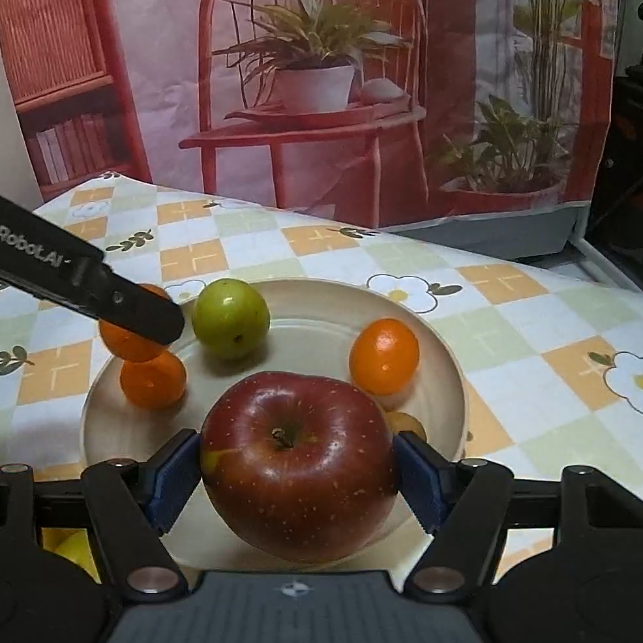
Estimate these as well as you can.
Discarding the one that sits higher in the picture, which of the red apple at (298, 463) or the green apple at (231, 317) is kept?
the red apple
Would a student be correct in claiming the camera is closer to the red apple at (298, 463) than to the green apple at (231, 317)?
yes
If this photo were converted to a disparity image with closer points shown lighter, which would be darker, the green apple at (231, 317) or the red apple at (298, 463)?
the green apple
